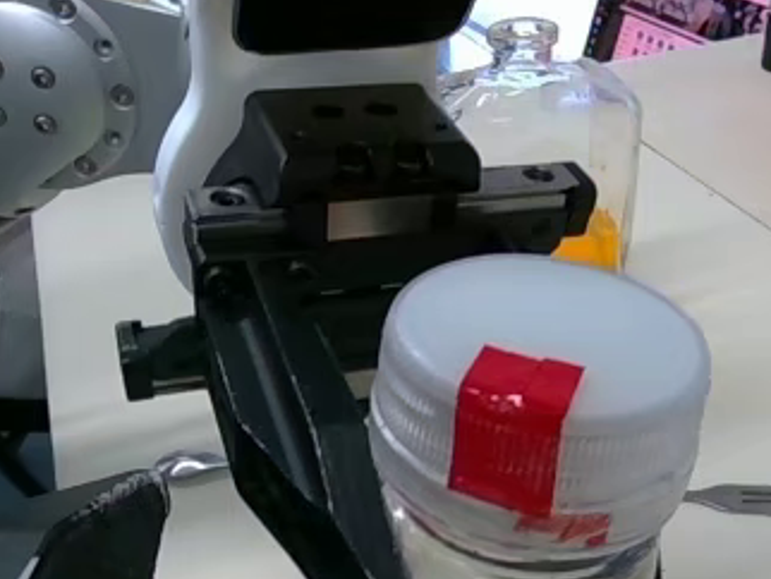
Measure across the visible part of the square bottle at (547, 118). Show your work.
Real size ~ 9.2 cm
Endpoints: (491, 50), (630, 217)
Size in the image = sqrt((630 - 491)**2 + (217 - 50)**2) = 217 px
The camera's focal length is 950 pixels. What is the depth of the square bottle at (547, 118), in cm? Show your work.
Distance from the camera = focal length * real size / size in the image = 950 * 9.2 / 217 = 40.3 cm
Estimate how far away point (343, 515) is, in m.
0.123
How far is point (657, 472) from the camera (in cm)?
9.2
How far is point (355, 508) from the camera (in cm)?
12.3
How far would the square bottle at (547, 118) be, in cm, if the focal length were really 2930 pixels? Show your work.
Distance from the camera = focal length * real size / size in the image = 2930 * 9.2 / 217 = 124.2 cm
